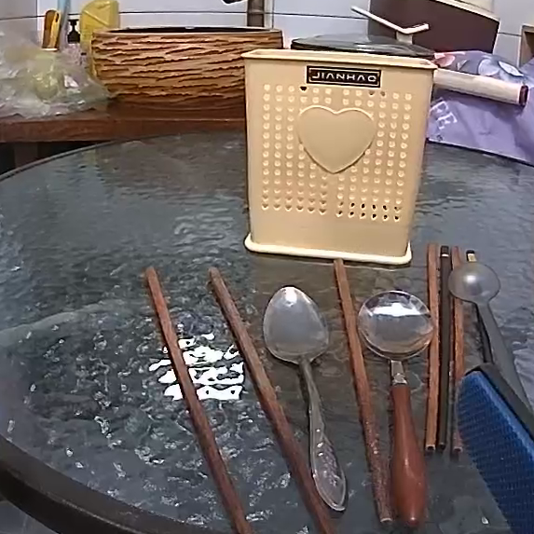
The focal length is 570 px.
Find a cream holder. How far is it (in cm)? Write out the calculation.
Location: (336, 166)
Opposite edges: (247, 148), (421, 162)
Apparent span = √((421 − 247)² + (162 − 148)²) = 175 px
Actual span ≈ 13.1 cm
Distance = focal length × actual span / apparent span = 570 × 13.1 / 175 = 42.7 cm
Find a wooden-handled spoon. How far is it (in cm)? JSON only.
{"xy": [397, 325], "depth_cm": 31.7}
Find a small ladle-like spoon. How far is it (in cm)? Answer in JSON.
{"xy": [472, 280], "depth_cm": 36.7}
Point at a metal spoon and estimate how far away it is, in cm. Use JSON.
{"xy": [297, 337], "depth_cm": 31.6}
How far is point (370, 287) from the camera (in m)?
0.404
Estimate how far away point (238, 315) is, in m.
0.354
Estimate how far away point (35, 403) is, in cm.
27.5
